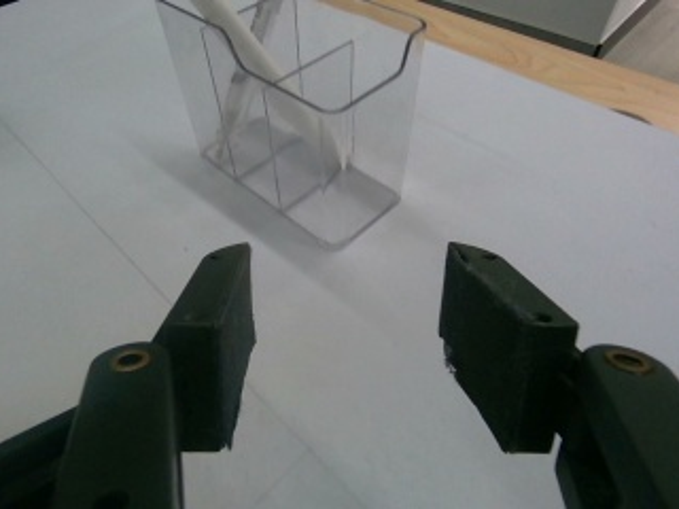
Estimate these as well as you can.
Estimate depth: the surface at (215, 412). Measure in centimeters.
7.4
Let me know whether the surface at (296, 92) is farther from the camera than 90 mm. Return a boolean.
true
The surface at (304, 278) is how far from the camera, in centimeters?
23.7
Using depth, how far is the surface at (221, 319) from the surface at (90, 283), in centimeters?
19.8
